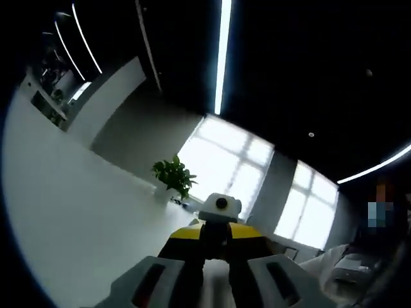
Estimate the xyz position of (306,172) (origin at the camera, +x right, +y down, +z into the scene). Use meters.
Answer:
(2.215, 0.255, 2.610)

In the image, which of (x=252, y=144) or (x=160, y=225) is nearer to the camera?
(x=160, y=225)

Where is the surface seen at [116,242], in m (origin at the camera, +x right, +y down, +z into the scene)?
(-0.157, 0.132, 0.151)

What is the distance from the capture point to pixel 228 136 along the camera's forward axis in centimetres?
286.4

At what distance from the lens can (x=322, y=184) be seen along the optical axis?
8.070ft

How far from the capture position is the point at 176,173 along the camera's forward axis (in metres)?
1.01

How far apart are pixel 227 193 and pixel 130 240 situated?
2367 mm

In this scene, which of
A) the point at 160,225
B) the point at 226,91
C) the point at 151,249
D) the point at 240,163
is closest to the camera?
the point at 151,249

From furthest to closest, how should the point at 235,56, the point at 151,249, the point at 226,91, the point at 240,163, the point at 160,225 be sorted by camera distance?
the point at 240,163
the point at 226,91
the point at 235,56
the point at 160,225
the point at 151,249

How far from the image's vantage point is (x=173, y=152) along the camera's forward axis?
2551mm

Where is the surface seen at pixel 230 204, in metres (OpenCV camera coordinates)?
(0.035, 0.079, 0.239)

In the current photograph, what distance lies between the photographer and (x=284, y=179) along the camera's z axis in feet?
8.35

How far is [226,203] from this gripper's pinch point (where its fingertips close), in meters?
0.12

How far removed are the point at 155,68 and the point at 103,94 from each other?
3.997ft

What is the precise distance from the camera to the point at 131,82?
230.9 centimetres

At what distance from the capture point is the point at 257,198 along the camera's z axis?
2404 millimetres

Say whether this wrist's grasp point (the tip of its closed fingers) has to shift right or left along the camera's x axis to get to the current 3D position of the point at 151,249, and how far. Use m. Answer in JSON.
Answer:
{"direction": "left", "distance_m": 0.115}

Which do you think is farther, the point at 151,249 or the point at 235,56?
the point at 235,56

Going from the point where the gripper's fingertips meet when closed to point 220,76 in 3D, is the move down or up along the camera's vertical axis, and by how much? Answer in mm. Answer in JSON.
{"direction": "up", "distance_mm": 1285}

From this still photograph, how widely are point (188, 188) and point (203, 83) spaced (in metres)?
2.15

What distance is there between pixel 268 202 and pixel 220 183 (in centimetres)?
102.6

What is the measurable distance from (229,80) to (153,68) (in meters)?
1.65

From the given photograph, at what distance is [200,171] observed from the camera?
8.469ft

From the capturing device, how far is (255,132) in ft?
9.63

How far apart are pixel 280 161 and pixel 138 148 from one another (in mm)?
2985

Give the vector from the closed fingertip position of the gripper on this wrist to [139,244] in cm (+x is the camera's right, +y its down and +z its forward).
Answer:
(-13.5, 10.8, 7.4)

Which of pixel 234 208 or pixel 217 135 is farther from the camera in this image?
pixel 217 135
